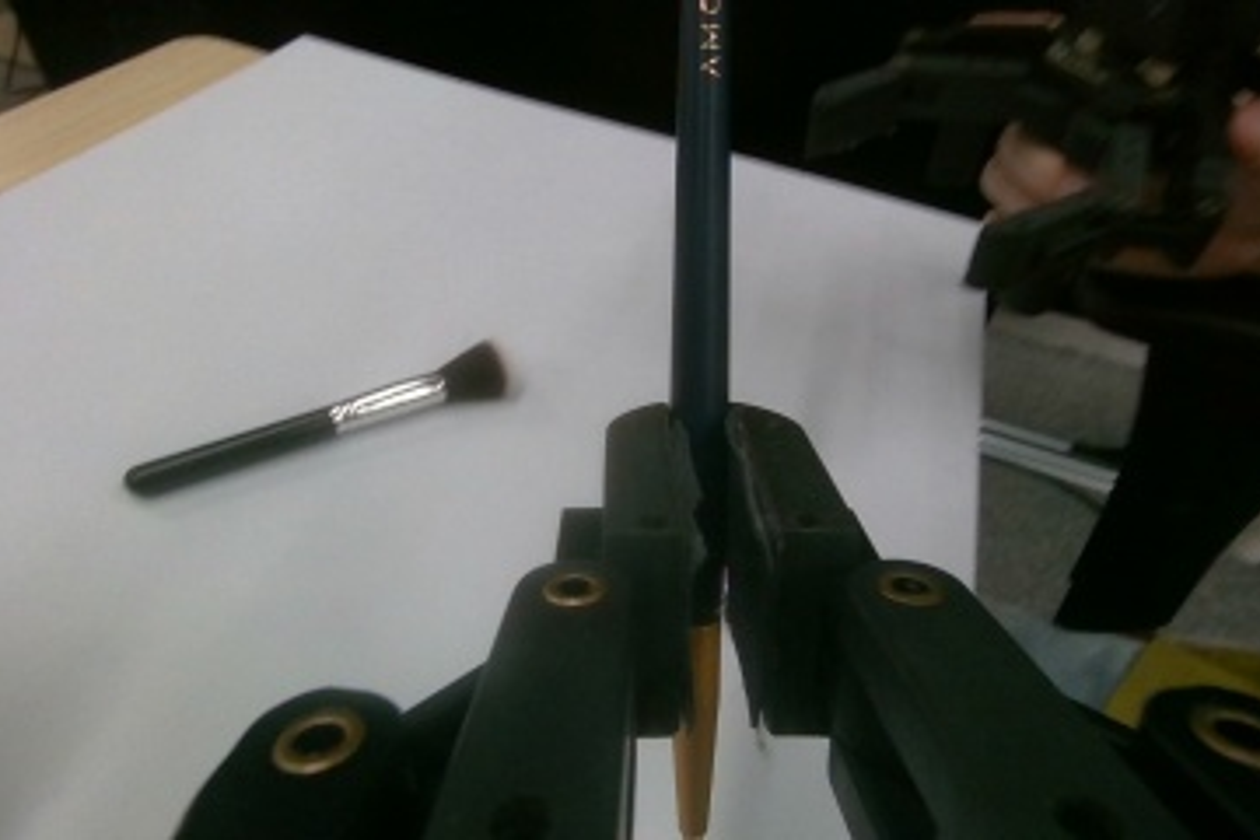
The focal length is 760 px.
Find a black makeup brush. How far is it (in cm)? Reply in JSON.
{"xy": [320, 421], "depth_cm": 29.6}
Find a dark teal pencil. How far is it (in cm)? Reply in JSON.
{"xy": [698, 208], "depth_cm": 9.1}
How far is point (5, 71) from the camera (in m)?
1.583
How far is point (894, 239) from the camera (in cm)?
46.2
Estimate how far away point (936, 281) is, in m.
0.436
